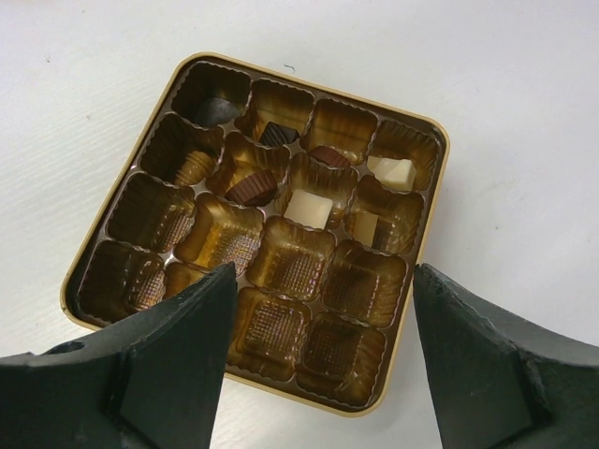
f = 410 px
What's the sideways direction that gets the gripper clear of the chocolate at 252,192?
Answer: right
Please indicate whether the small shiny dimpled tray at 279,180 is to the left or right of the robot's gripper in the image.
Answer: left
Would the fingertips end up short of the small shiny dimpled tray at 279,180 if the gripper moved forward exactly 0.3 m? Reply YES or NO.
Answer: NO
